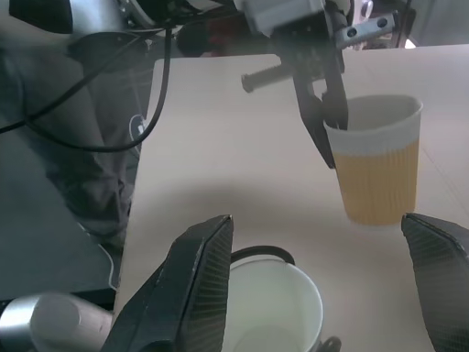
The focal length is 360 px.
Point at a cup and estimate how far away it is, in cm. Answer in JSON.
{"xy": [375, 151], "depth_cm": 24.3}
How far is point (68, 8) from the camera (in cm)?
31.2
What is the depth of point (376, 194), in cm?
26.8
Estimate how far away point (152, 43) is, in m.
0.336
